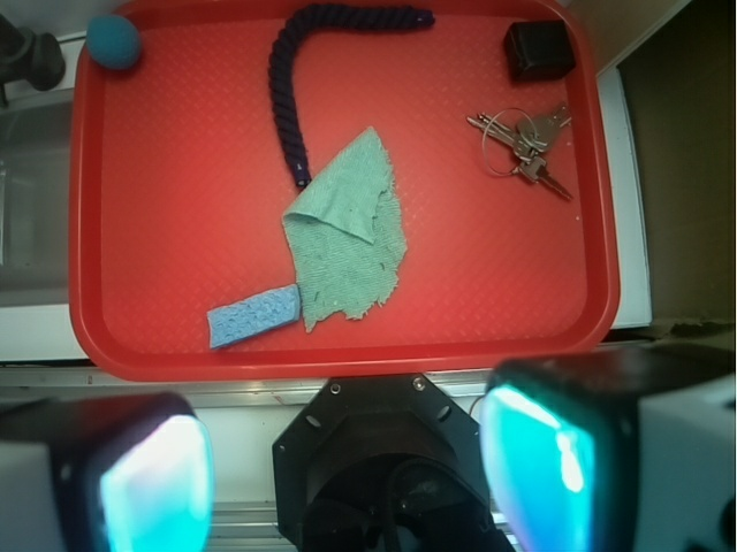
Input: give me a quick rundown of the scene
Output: A red tray holds a blue ball, a dark twisted rope-like piece, a green cloth, a light blue sponge, a small black block and a bunch of keys on a ring. Parts of the gripper with glowing blue-cyan faces show at the bottom of the view, along with a black mount between them.
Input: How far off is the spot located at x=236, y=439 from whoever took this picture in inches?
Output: It's roughly 11.2 inches from the lens.
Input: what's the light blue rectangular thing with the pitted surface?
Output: It looks like a piece of sponge.
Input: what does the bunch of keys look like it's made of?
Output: Metal
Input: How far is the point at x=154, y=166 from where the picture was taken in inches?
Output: Estimated at 11.5 inches.
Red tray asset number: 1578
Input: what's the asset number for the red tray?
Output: 1578
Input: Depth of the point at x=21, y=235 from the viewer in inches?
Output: It's roughly 11.6 inches from the lens.
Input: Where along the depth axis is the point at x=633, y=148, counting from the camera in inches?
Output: 11.9 inches.
